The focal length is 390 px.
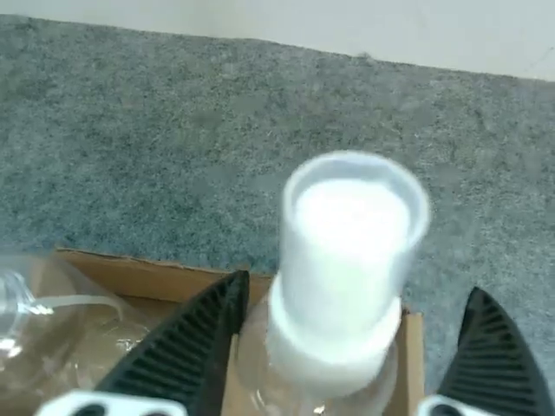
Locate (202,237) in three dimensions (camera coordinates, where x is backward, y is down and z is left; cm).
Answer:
(-20.3, 1.5, 4.4)

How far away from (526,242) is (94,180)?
0.234 m

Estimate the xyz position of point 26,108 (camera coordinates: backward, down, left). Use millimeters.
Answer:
(-239, -61, 159)

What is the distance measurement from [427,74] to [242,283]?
8.09 inches

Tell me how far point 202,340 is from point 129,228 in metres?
0.128

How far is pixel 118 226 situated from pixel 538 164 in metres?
0.236

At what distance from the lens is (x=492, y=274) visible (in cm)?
19.5

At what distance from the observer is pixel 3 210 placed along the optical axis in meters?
0.208

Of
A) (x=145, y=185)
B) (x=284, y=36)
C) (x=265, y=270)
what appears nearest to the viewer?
(x=265, y=270)

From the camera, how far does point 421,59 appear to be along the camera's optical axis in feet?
0.844

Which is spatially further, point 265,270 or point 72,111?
point 72,111

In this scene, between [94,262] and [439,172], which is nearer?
[94,262]

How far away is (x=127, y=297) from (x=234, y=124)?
11.4 centimetres

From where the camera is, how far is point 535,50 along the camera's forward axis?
0.238m

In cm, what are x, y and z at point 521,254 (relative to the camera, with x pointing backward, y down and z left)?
(-20.0, 2.3, -11.9)

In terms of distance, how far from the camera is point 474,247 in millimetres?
201

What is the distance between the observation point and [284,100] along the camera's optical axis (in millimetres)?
243

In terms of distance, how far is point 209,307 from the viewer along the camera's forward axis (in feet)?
0.345

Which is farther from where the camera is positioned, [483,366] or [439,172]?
[439,172]

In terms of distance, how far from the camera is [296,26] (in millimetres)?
251

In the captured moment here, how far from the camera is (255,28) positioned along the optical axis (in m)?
0.257

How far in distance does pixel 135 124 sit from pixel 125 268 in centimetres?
11.1

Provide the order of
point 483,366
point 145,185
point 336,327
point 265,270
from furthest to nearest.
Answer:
1. point 145,185
2. point 265,270
3. point 483,366
4. point 336,327
